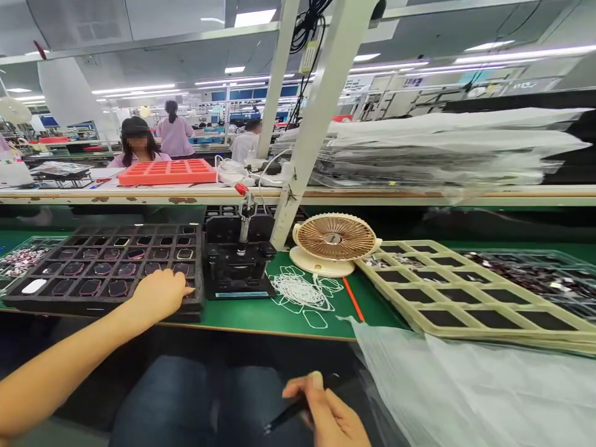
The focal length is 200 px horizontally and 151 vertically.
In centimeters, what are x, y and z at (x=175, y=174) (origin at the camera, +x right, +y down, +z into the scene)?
(-34.3, -20.5, 52.7)

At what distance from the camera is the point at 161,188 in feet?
1.61

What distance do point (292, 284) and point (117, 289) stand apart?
1.390 feet

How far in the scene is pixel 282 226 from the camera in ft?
2.01

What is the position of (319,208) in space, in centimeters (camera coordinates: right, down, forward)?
(7.4, -8.1, 96.5)

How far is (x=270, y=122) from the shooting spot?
0.77 m

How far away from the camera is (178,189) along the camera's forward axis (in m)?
0.51

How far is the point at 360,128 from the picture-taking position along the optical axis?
463 millimetres

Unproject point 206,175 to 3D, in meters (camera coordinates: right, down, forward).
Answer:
(-0.254, -0.203, 0.572)

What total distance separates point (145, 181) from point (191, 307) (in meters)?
0.48

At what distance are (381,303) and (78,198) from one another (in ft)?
2.89

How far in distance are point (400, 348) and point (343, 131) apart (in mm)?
530

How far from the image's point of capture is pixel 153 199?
1.530ft

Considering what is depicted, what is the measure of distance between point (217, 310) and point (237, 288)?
8.0cm

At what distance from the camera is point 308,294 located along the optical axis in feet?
1.80

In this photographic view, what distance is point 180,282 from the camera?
0.31m

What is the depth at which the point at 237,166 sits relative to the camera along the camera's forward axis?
70.6cm
